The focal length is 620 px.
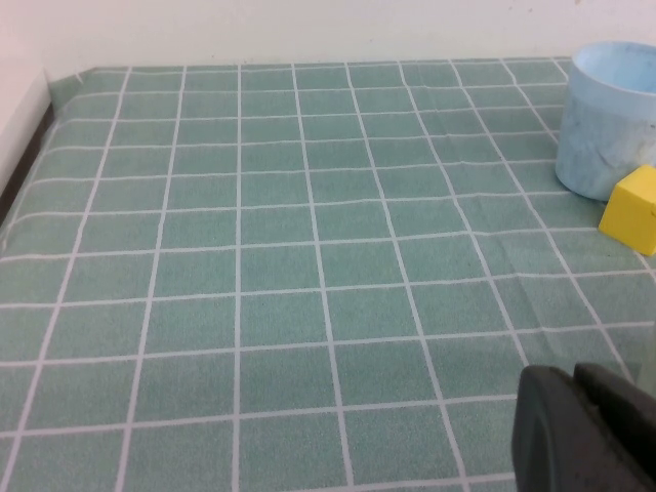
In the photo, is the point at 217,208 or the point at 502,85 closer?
the point at 217,208

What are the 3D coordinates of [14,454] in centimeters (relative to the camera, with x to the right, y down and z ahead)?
(-13.6, 8.8, 27.1)

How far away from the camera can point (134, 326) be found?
0.329 m

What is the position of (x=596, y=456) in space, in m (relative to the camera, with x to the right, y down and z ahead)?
(0.035, 0.027, 0.082)

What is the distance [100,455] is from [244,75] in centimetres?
38.5

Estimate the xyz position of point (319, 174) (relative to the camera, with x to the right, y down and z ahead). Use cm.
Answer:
(-0.7, -5.5, 44.4)

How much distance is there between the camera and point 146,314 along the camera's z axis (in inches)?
13.23

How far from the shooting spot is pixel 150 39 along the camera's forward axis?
562 mm

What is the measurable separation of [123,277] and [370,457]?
176 mm

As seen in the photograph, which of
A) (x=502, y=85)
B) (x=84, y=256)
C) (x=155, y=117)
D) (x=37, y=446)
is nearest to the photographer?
(x=37, y=446)

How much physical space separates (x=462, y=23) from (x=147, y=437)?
0.467m

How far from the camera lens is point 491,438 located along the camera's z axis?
0.930 feet

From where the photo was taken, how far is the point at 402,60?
0.595 meters

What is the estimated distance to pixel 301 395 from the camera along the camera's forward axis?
0.299 m

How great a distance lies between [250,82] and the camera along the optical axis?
553 mm

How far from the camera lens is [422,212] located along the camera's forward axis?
1.346ft

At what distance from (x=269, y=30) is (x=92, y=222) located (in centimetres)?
26.7

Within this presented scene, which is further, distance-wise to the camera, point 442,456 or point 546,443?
point 442,456

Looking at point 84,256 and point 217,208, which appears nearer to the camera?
point 84,256

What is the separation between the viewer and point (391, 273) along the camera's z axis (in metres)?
0.365

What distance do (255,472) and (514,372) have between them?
5.31 inches

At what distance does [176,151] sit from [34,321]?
0.179 m

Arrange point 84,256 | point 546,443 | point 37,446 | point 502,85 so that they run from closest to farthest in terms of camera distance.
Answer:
point 546,443, point 37,446, point 84,256, point 502,85
